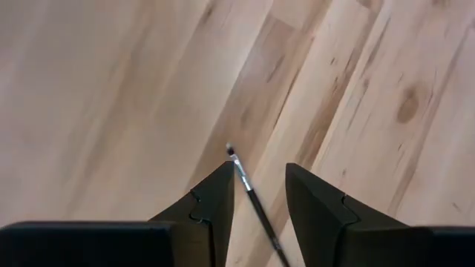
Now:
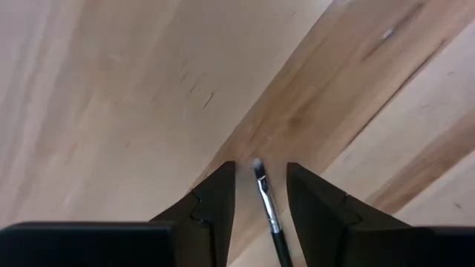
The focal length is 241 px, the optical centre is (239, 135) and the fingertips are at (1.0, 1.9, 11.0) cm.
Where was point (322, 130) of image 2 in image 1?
[259, 121]
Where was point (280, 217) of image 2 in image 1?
[251, 178]
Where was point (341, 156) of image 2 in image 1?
[272, 136]
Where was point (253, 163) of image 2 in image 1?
[226, 146]
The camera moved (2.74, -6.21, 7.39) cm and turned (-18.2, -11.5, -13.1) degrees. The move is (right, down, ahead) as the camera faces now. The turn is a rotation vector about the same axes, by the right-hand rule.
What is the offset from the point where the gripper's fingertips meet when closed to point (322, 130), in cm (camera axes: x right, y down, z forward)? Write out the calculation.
Match in image 1: (259, 121)
Lens distortion: small
Corrected for the turn = (259, 121) rotated by (18.2, 11.5, 13.1) degrees = (325, 50)
Shift in y = 50 - 130 = -80 px
Pixels from centre = 50 - 135 = -85 px
Depth = (focal length * move down - pixels from centre * move ahead) / shift = (241 * (-6.21) - (-85) * 7.39) / (-80) = (-1496.61 - (-628.15)) / (-80) = -868.46 / (-80) = 10.9 cm
Right of the camera = (x - centre x) * depth / focal length = (322 - 239) * 10.9 / 241 = 3.8 cm
Down from the camera = (y - centre y) * depth / focal length = (130 - 135) * 10.9 / 241 = -0.2 cm
Offset = (right, down, depth) - fingertips = (3.8, -0.2, 10.9) - (1.0, 1.9, 11.0) = (2.8, -2.1, -0.1) cm
Would closing now pinch that exact spot? no
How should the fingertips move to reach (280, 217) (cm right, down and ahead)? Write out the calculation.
Match in image 1: (251, 178)
Lens distortion: small
Corrected for the turn = (251, 178) rotated by (18.2, 11.5, 13.1) degrees = (299, 109)
Shift in y = 109 - 217 = -108 px
Pixels from centre = 109 - 135 = -26 px
Depth = (focal length * move down - pixels from centre * move ahead) / shift = (241 * (-6.21) - (-26) * 7.39) / (-108) = (-1496.61 - (-192.14)) / (-108) = -1304.47 / (-108) = 12.1 cm
Right of the camera = (x - centre x) * depth / focal length = (280 - 239) * 12.1 / 241 = 2.1 cm
Down from the camera = (y - centre y) * depth / focal length = (217 - 135) * 12.1 / 241 = 4.1 cm
Offset = (right, down, depth) - fingertips = (2.1, 4.1, 12.1) - (1.0, 1.9, 11.0) = (1.1, 2.2, 1.1) cm
Would closing now pinch that exact spot? no
